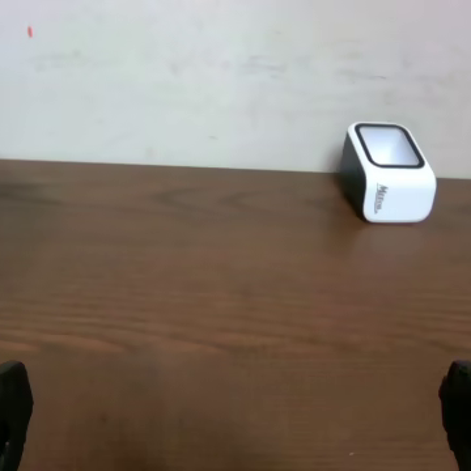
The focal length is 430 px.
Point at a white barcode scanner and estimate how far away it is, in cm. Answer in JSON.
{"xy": [387, 177], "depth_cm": 48.1}
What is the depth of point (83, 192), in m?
0.520
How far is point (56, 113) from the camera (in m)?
0.560
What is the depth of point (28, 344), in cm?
31.7
